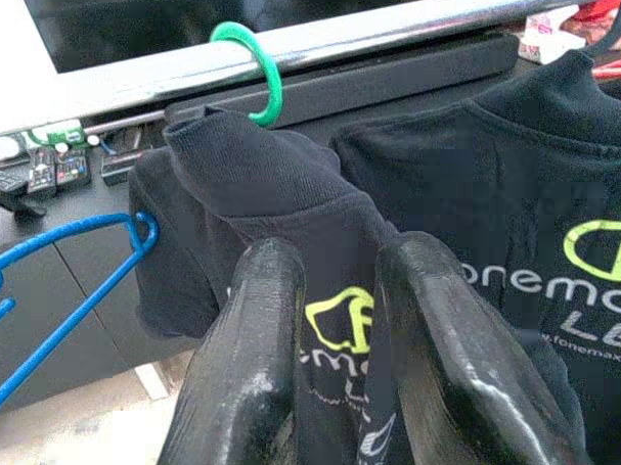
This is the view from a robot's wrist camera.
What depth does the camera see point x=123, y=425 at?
About 38 inches.
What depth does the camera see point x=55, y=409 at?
About 40 inches.
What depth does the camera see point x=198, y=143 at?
About 7 inches.
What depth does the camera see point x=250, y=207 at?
About 7 inches.
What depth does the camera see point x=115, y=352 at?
About 32 inches.
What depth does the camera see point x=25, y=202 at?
About 28 inches.
